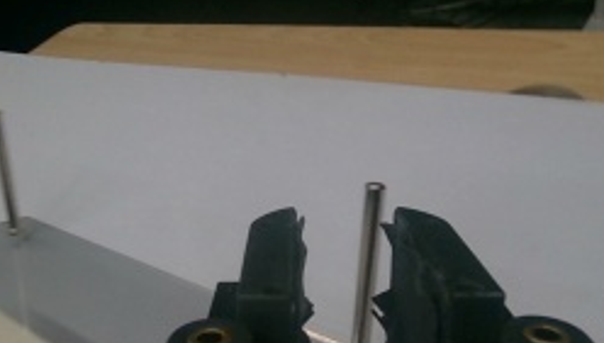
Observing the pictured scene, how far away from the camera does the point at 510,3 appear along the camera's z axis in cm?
171.7

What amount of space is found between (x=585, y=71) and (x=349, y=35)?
17.8 cm

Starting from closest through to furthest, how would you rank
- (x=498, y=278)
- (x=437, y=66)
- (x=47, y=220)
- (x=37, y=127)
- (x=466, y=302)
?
(x=466, y=302) → (x=498, y=278) → (x=47, y=220) → (x=437, y=66) → (x=37, y=127)

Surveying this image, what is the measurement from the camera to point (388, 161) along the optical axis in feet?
0.87

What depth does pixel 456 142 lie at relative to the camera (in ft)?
0.86

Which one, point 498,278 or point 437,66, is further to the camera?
point 437,66

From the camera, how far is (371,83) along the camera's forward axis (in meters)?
0.32

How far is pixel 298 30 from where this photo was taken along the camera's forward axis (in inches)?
17.90

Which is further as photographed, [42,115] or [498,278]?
[42,115]

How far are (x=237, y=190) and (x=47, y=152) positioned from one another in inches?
6.75

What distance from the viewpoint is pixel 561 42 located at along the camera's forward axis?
0.34 m

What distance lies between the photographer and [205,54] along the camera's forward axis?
18.25 inches

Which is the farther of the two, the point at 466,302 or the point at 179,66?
the point at 179,66

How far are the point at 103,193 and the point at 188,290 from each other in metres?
0.11

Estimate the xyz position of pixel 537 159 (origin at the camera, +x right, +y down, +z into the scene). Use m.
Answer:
(0.106, -0.005, 0.239)

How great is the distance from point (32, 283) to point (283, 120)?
16.1cm

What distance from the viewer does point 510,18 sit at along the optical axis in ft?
5.41

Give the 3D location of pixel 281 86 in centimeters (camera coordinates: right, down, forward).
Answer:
(-1.3, -5.5, 35.1)

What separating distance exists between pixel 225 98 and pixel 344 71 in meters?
0.09

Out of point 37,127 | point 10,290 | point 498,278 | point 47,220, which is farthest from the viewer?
point 37,127

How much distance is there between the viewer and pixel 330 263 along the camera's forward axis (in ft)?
0.73

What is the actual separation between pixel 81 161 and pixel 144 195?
0.08 m

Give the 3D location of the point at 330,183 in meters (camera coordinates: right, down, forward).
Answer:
(0.014, 0.006, 0.263)
